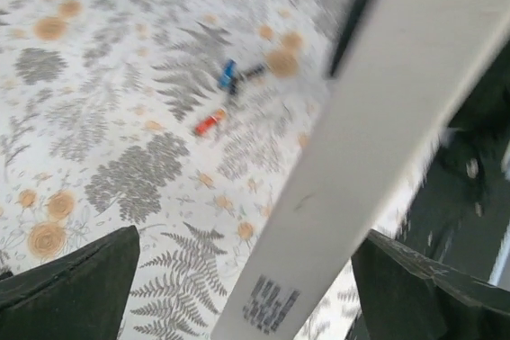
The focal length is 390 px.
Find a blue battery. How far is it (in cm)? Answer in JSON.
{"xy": [228, 72], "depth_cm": 51.0}
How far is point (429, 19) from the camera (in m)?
0.09
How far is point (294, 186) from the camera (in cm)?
11.6
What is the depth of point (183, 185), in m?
0.46
